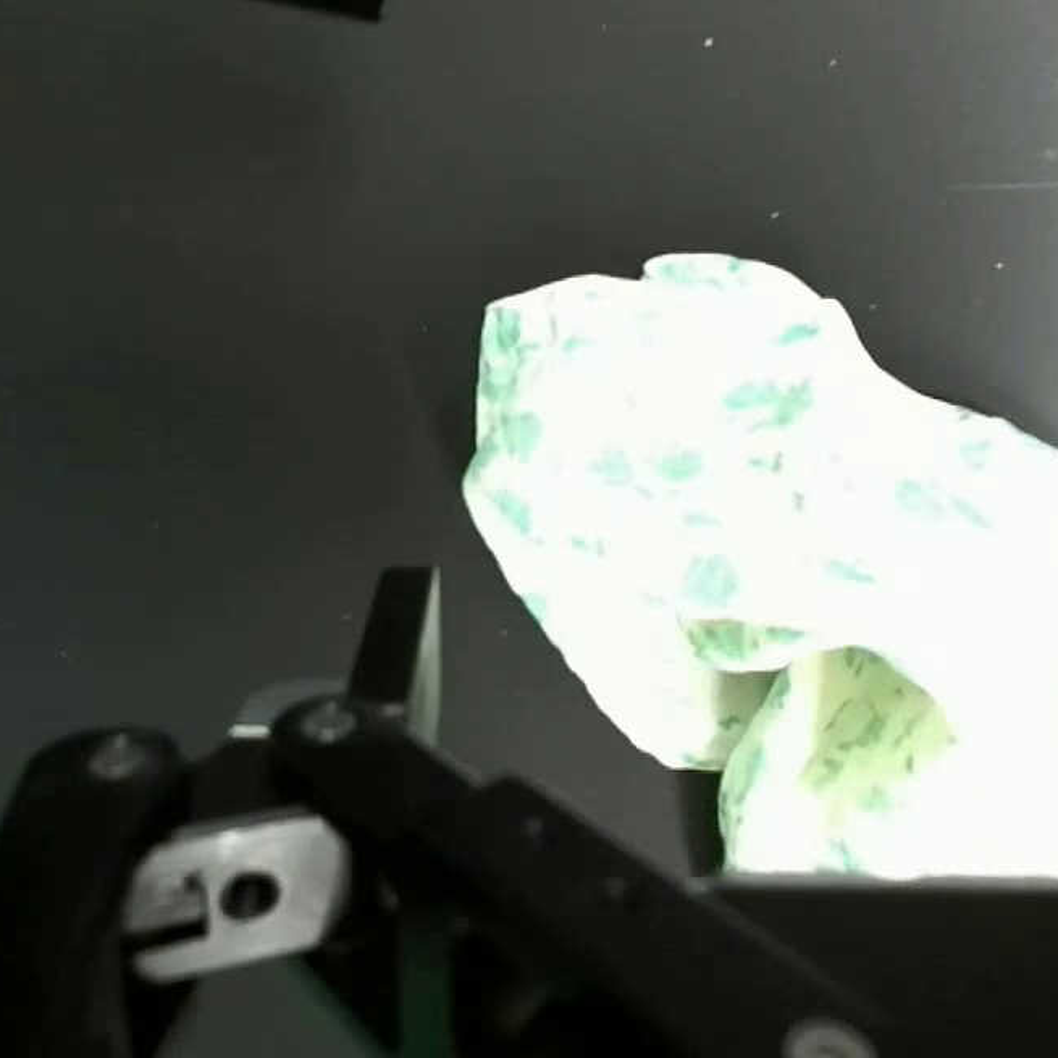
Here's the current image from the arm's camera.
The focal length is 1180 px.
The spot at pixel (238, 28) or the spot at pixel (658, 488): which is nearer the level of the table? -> spot at pixel (238, 28)
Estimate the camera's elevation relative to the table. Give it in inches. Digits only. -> 12.5
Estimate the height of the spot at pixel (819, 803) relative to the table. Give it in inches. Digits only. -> 1.8
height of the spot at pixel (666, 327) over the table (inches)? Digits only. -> 1.1
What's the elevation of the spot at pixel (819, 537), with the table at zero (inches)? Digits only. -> 3.1
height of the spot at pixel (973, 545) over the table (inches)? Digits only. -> 2.6
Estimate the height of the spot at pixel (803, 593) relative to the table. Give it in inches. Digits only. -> 3.5
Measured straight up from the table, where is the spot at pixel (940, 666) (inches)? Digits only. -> 3.8
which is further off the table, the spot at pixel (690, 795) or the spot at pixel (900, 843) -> spot at pixel (900, 843)
